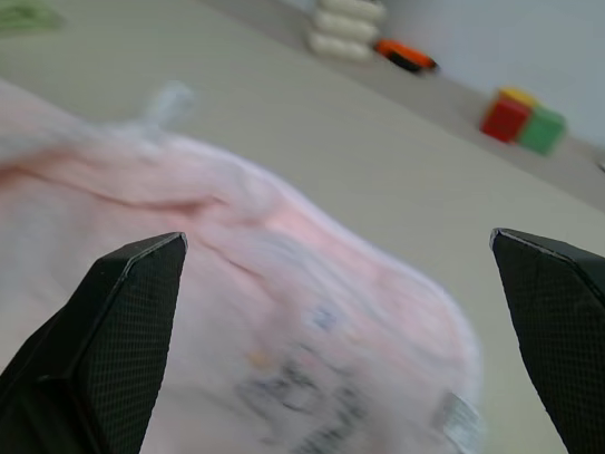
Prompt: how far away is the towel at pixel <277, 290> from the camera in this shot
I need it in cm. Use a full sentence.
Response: The range from the camera to the towel at pixel <277, 290> is 24.0 centimeters.

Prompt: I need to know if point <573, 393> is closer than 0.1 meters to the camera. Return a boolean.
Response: true

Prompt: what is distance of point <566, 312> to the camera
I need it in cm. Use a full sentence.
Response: The estimated depth of point <566, 312> from the camera is 7.4 centimeters.

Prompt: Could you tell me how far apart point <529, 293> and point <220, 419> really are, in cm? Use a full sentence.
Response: distance from point <529, 293> to point <220, 419> is roughly 13.0 centimeters

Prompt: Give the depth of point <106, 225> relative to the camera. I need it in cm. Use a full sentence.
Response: In this image, the depth of point <106, 225> is roughly 23.8 centimeters.

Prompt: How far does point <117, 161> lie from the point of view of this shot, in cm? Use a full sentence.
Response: Relative to the camera, point <117, 161> sits at a depth of 23.5 centimeters.

